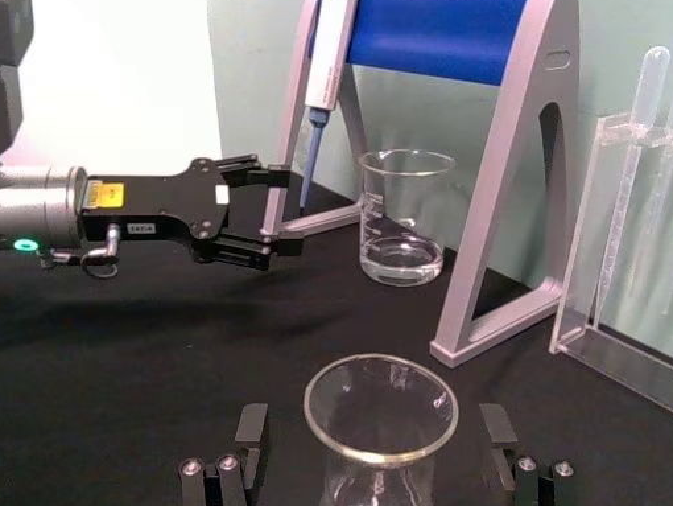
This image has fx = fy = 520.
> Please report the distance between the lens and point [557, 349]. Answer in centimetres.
~41.1 cm
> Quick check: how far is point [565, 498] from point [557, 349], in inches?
~12.2 in
